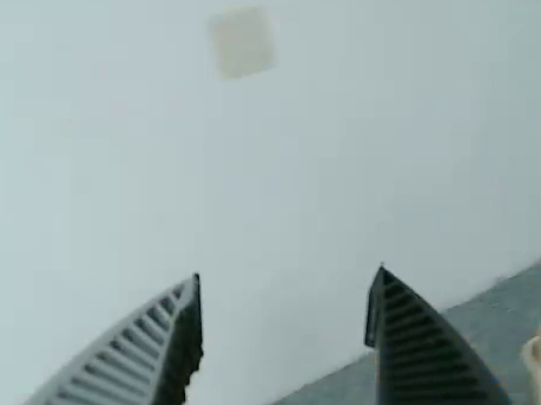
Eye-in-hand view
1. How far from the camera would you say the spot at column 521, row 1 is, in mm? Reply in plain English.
The distance from the camera to the spot at column 521, row 1 is 623 millimeters.
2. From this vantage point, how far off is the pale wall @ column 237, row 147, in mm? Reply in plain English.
Relative to the camera, the pale wall @ column 237, row 147 sits at a depth of 553 millimeters.
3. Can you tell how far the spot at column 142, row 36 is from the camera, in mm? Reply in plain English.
Looking through the camera, the spot at column 142, row 36 is about 492 millimeters away.
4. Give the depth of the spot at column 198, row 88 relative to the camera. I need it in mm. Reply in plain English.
The spot at column 198, row 88 has a depth from the camera of 525 millimeters.
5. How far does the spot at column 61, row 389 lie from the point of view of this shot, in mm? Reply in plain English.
The scene depth at the spot at column 61, row 389 is 88 millimeters.
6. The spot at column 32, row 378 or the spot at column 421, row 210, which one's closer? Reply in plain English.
Of the spot at column 421, row 210 and the spot at column 32, row 378, the lower depth value goes to the spot at column 32, row 378.
